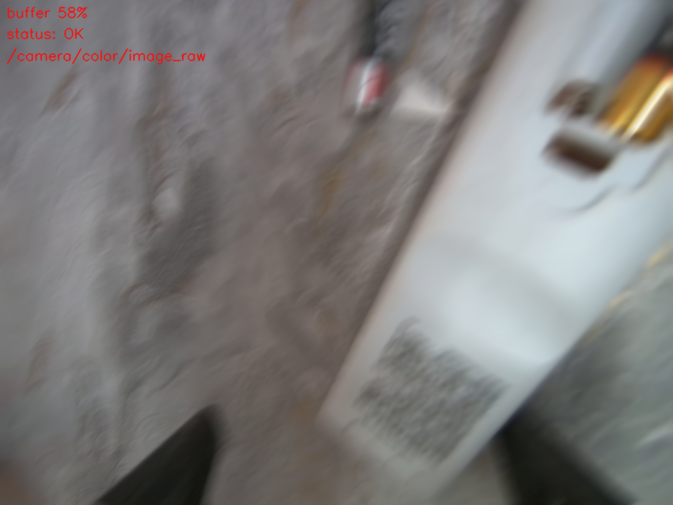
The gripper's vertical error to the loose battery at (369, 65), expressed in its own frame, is 98 millimeters up.
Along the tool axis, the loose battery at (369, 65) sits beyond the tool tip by 35 millimeters.
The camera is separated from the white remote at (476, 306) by 74 millimeters.
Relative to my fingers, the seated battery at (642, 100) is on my right.
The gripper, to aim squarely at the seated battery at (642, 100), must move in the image up.
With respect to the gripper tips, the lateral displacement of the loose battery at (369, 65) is 5 millimeters to the right.
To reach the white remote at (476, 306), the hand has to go right.
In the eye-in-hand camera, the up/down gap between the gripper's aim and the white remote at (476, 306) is 45 millimeters up.
